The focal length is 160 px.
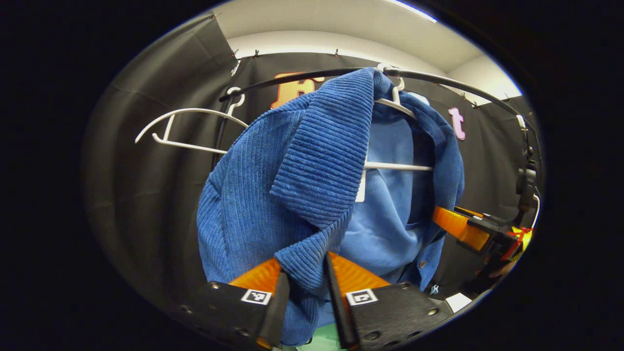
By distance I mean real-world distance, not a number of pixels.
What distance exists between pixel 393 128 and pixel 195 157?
30.46 inches

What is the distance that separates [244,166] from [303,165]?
4.7 centimetres

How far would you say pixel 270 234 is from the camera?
0.354 feet

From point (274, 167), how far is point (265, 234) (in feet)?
0.188

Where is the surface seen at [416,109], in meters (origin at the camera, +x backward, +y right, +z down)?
(-0.170, 0.155, -0.115)

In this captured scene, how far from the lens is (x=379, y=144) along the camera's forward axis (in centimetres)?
19.4

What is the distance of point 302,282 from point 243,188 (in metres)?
0.089

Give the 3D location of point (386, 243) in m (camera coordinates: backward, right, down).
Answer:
(-0.171, 0.098, 0.098)

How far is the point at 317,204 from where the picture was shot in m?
0.093

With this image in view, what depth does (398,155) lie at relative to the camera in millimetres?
192

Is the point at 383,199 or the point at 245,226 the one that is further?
the point at 383,199

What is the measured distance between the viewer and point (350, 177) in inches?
3.72

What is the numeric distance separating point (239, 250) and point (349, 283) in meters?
0.084

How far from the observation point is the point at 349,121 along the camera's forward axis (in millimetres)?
95

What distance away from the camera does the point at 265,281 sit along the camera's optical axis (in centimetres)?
7.2

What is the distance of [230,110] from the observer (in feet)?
0.990

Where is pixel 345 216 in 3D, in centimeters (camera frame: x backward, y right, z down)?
(-10.4, 2.4, 3.0)

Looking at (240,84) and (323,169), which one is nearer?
(323,169)

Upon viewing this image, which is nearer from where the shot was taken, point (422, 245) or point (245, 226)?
point (245, 226)

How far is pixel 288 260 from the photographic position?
0.090 m

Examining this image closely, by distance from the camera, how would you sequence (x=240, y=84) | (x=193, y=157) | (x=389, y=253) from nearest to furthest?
(x=389, y=253)
(x=193, y=157)
(x=240, y=84)

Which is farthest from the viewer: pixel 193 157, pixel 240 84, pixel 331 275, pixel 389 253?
pixel 240 84

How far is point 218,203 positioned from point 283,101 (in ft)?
2.545
